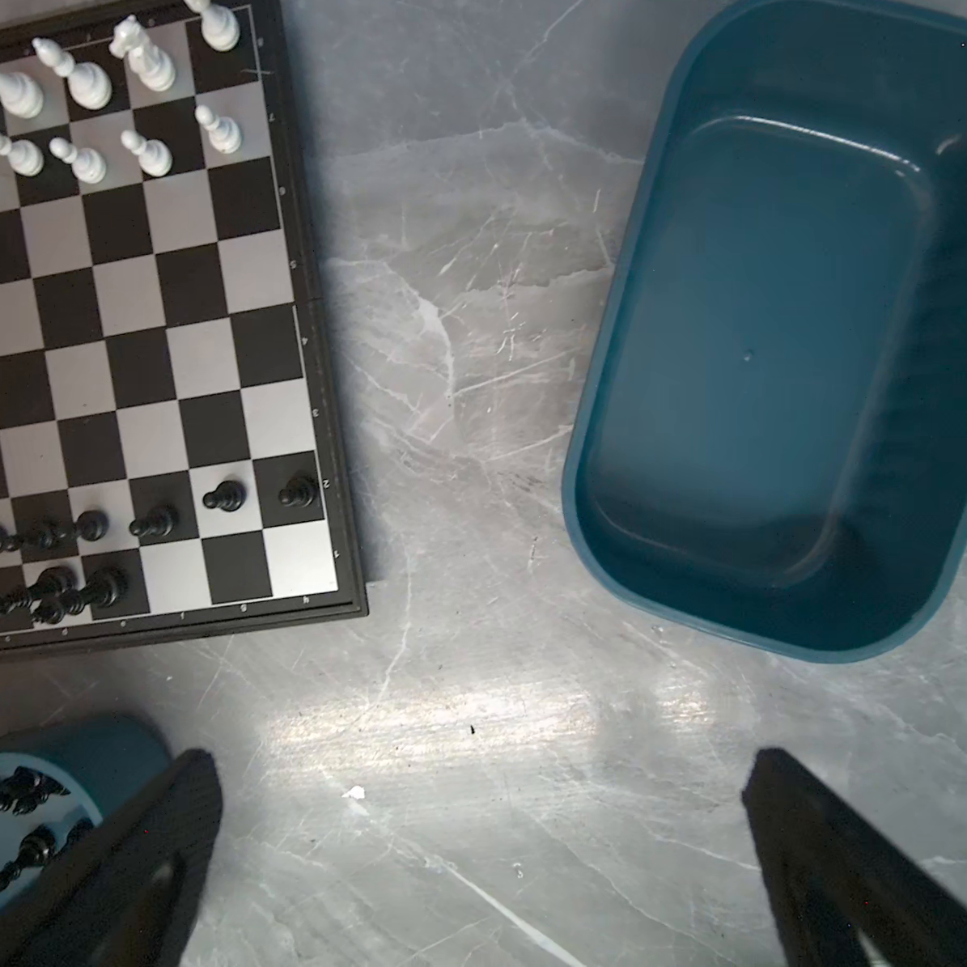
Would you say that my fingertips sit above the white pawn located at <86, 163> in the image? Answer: no
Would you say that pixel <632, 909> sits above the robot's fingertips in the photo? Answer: no
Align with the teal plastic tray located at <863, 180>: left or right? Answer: right
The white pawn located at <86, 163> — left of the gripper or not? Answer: yes
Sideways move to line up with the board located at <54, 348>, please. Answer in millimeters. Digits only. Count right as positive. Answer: -229
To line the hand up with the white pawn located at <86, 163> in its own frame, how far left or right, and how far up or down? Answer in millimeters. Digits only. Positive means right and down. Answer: (-201, -92)
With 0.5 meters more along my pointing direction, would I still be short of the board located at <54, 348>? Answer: no
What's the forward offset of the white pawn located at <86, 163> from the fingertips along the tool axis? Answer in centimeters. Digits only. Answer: 25.9
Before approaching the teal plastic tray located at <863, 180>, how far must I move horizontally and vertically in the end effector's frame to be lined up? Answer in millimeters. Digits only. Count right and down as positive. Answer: (197, -85)
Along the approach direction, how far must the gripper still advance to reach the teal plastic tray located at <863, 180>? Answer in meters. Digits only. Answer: 0.243
